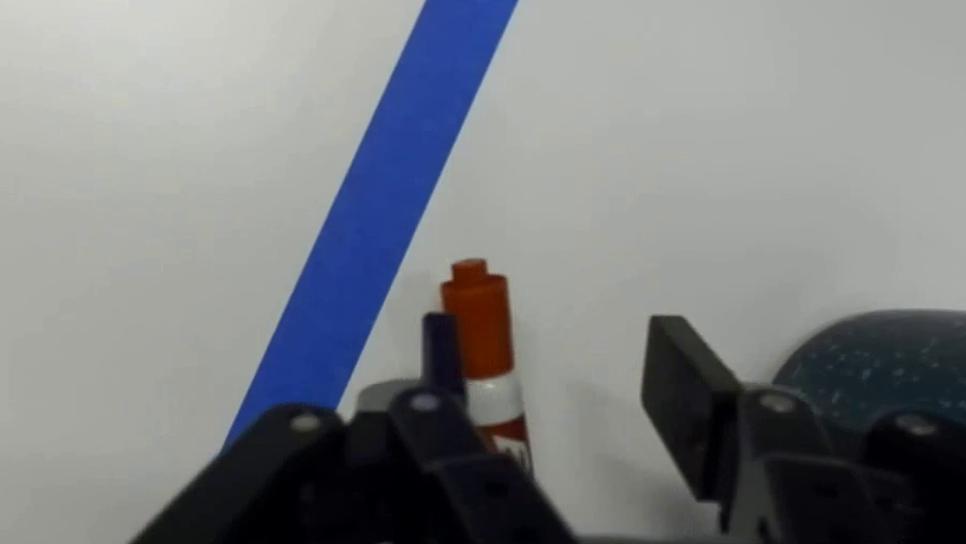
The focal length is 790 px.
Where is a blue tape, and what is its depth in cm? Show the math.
Position in the image: (357, 252)
Opposite edges: (359, 146), (436, 181)
Apparent size = √((436 − 359)² + (181 − 146)²) = 85 px
Physical size ≈ 2.3 cm
Distance = focal length × physical size / apparent size = 790 × 2.3 / 85 = 21.4 cm
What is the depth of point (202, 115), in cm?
20.3
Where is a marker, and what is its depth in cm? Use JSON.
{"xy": [476, 290], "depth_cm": 20.5}
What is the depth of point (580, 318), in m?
0.227
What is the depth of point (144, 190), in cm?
20.1
